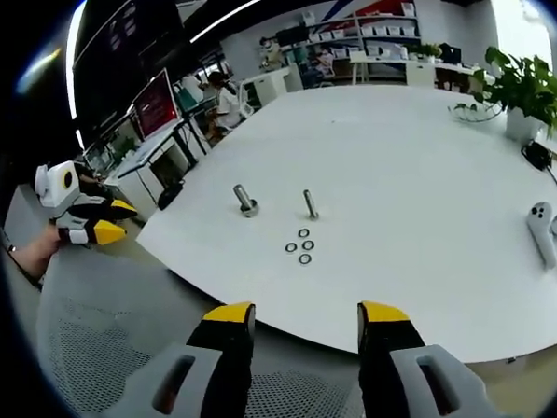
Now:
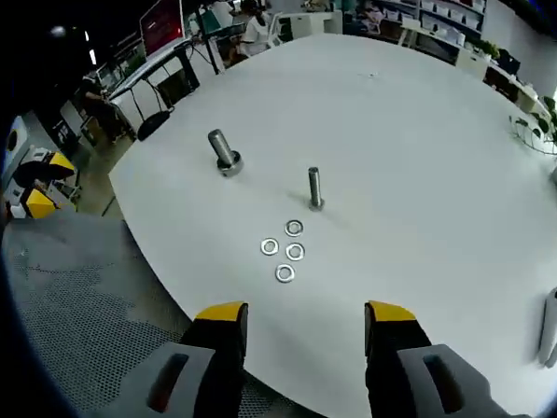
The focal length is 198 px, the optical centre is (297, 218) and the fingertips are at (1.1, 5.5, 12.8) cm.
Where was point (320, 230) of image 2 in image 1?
[323, 231]
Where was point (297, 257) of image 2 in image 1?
[310, 248]
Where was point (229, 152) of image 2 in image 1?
[248, 200]
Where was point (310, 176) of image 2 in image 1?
[305, 197]
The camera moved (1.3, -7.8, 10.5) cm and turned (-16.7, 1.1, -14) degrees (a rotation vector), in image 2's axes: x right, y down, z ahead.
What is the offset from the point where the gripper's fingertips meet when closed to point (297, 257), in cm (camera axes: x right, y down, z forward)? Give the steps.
In image 1: (310, 248)
Lens distortion: small
With the camera's turn undone = (310, 248) rotated by (16.7, -1.1, 14) degrees = (306, 192)
Disparity in y = 192 - 257 = -65 px
Pixels from centre = 192 - 218 = -26 px
Depth = (focal length × move down - pixels from centre × move ahead) / disparity = (198 × (-7.8) - (-26) × 10.5) / (-65) = (-1544.4 - (-273)) / (-65) = -1271.4 / (-65) = 19.6 cm
Right of the camera = (x - centre x) × depth / focal length = (297 - 297) × 19.6 / 198 = 0.0 cm
Down from the camera = (y - centre y) × depth / focal length = (257 - 218) × 19.6 / 198 = 3.9 cm
From the fingertips = (right, down, depth) - fingertips = (0.0, 3.9, 19.6) - (1.1, 5.5, 12.8) = (-1.1, -1.6, 6.8) cm
If I closed now, would that point be between the fingertips? no
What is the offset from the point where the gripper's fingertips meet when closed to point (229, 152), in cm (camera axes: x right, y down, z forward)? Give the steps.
In image 1: (248, 200)
Lens distortion: too large to triangulate
Depth ≈ 23.4 cm
Right of the camera ≈ -8.9 cm
Down from the camera ≈ -8.6 cm
From the fingertips = (right, down, depth) - fingertips = (-8.9, -8.6, 23.4) - (1.1, 5.5, 12.8) = (-10.0, -14.1, 10.6) cm
If I closed now, would that point be between the fingertips? no
